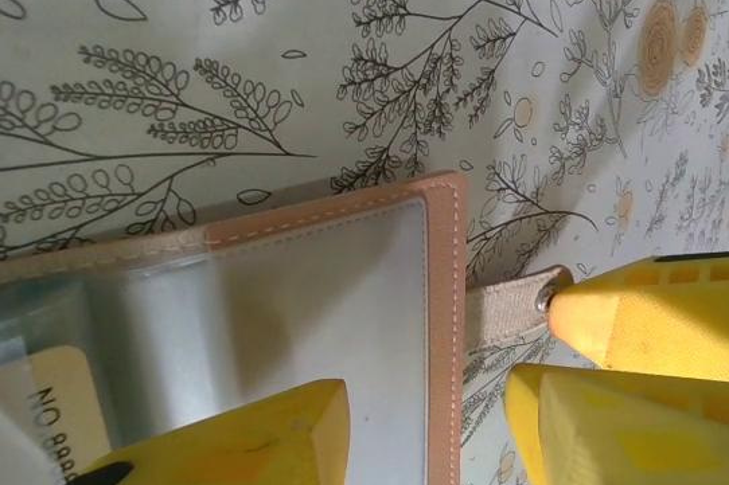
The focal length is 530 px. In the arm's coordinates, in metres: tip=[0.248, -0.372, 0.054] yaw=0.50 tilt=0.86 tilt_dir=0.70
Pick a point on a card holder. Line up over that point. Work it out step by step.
Card holder: at (229, 313)
Spot straight below the gripper: (346, 347)
Offset right in the image ~ -0.024 m
Offset up in the image ~ 0.017 m
Image right, in the arm's axes = (cos(yaw), sin(yaw)) = (cos(0.50), sin(0.50)) = (0.878, 0.479)
Image up, in the arm's axes = (-sin(yaw), cos(yaw)) = (-0.479, 0.878)
Move = offset right * image right + offset up * image up = -0.024 * (0.878, 0.479) + 0.017 * (-0.479, 0.878) = (-0.029, 0.003) m
New position = tip + move = (0.248, -0.372) + (-0.029, 0.003) = (0.219, -0.369) m
Length of the move = sqrt((-0.029)**2 + 0.003**2) = 0.029 m
Lined up to begin with (within 0.02 m)? 0.029 >= 0.02, so no
